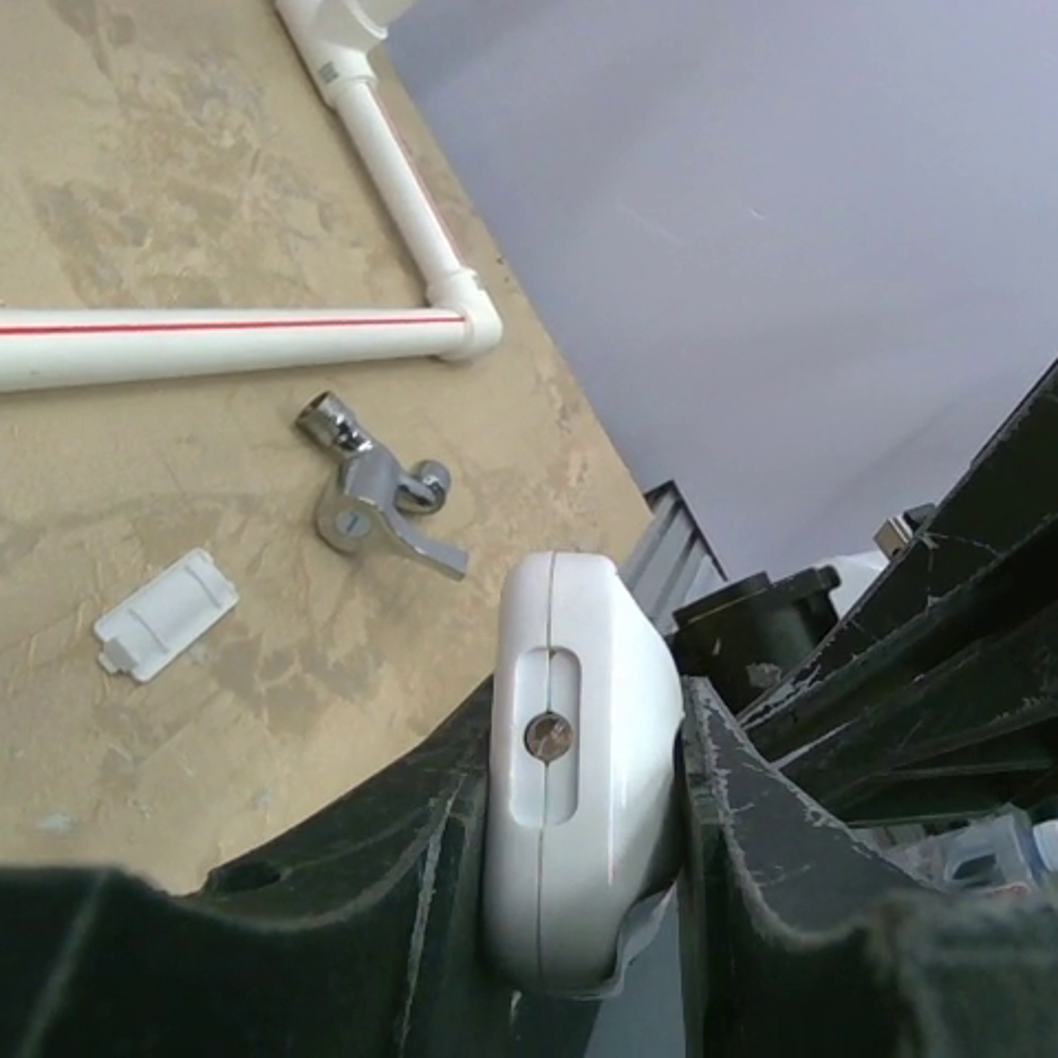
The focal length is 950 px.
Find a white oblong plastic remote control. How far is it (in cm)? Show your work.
Pixel: (578, 774)
Edge pixels: (574, 993), (595, 557)
Size in pixels = √((595 - 574)² + (993 - 557)²) = 437 px
Real size ≈ 4.7 cm
Distance = focal length · real size / size in pixels = 950 · 4.7 / 437 = 10.2 cm
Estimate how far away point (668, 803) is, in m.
0.107
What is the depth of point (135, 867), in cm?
27.0
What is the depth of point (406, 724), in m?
0.398
